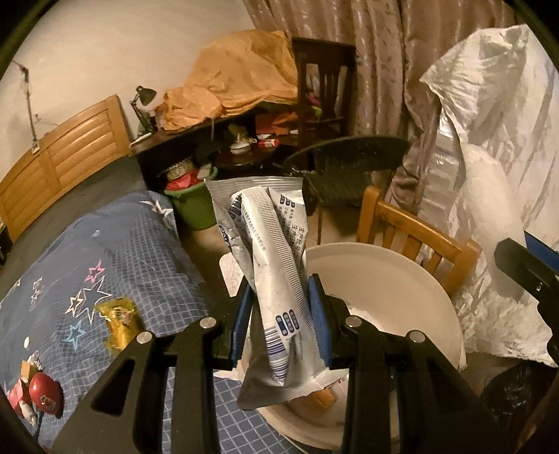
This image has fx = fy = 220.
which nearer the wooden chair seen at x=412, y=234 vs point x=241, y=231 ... point x=241, y=231
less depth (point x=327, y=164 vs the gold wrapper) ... gold wrapper
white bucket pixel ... x=377, y=279
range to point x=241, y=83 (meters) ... 1.086
